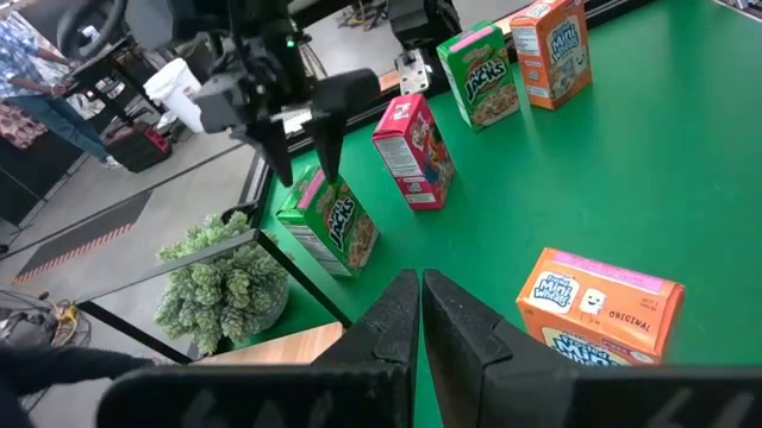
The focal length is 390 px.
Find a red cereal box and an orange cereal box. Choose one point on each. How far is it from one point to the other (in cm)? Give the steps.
Red cereal box: pixel (408, 142), depth ~ 40.5 cm
Orange cereal box: pixel (549, 27), depth ~ 43.5 cm
Difference in the image plane ~ 21.2 cm
Depth difference = 43.5 - 40.5 = 3.0 cm
Total distance = sqrt(difference in the image plane**2 + depth difference**2) = sqrt(21.2**2 + 3.0**2) = 21.4 cm
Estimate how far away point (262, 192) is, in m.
0.675
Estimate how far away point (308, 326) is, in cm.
44.1
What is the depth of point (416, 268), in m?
0.428
